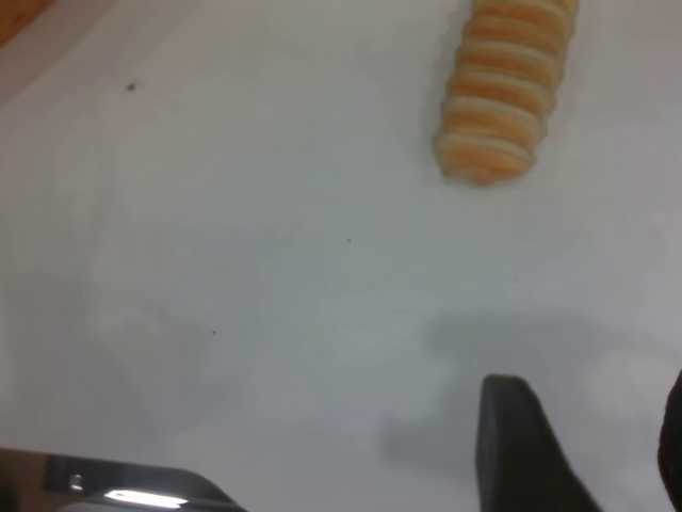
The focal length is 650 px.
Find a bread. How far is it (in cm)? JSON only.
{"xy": [500, 96], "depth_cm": 37.5}
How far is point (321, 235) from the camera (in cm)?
41.6
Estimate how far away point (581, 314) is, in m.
0.396
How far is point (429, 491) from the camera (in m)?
0.392
